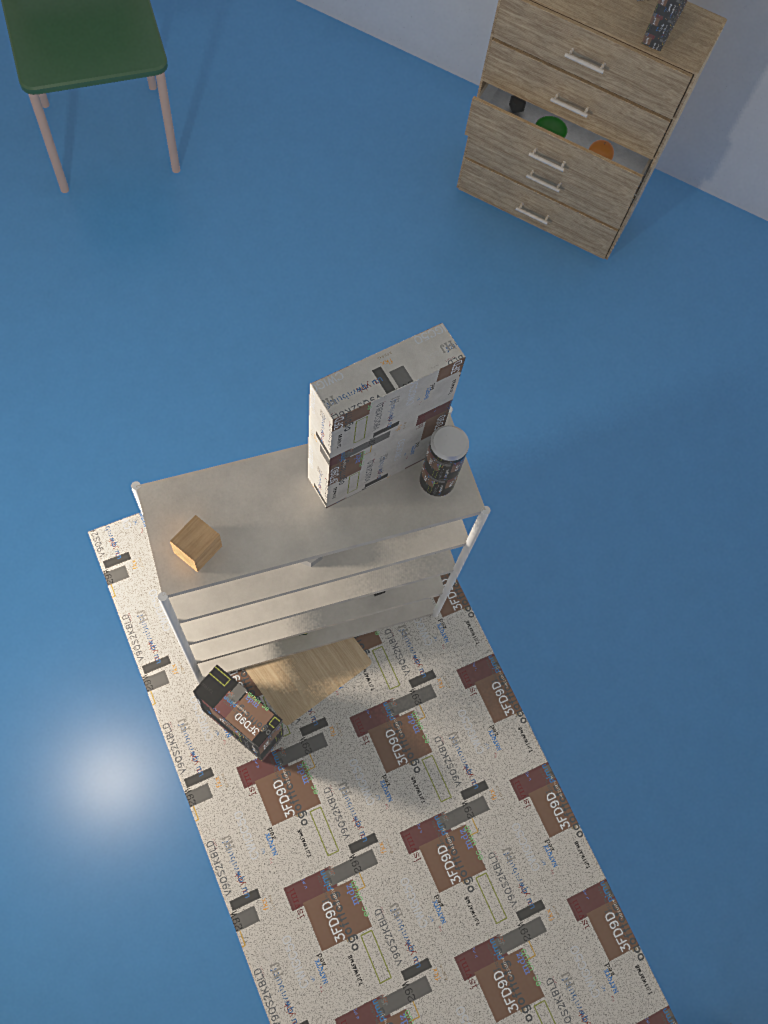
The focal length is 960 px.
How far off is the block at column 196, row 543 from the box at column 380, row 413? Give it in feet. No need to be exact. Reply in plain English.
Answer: I'd say 1 foot.
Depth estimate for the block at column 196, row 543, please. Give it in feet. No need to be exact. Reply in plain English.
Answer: It's roughly 4 feet from the lens.
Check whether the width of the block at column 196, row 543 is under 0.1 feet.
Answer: No.
